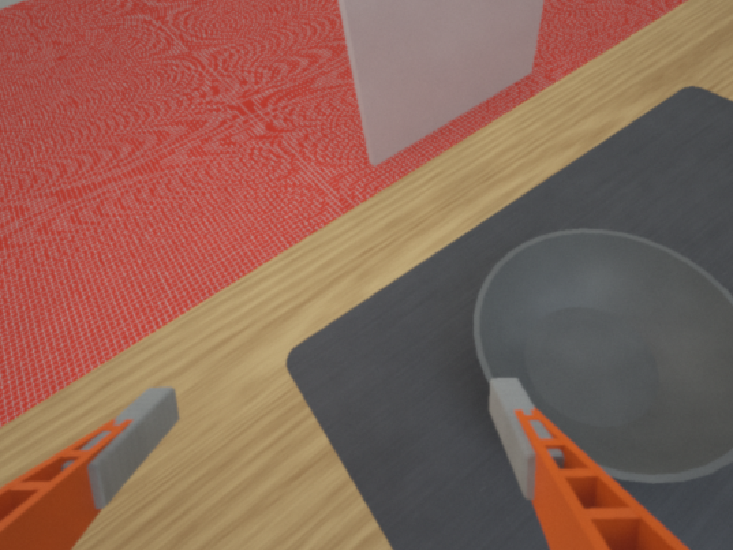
> Can you see whether the bowl at pixel <625, 352> or the surface at <296, 204> is farther from the camera?
the surface at <296, 204>
> Depth to the surface at <92, 320>, please. (Unit: mm)
1446 millimeters
> Estimate the distance that separates the bowl at pixel <625, 352> and the surface at <354, 174>. (Unit: mm)
1497 millimeters
> Determine whether the surface at <354, 174> or the surface at <205, 500> is closer to the camera.
the surface at <205, 500>
> Which one's nearer, the surface at <470, 348> or the surface at <19, 201>?
the surface at <470, 348>
> Camera-to-surface at <681, 67> range (mm)?
358 millimeters
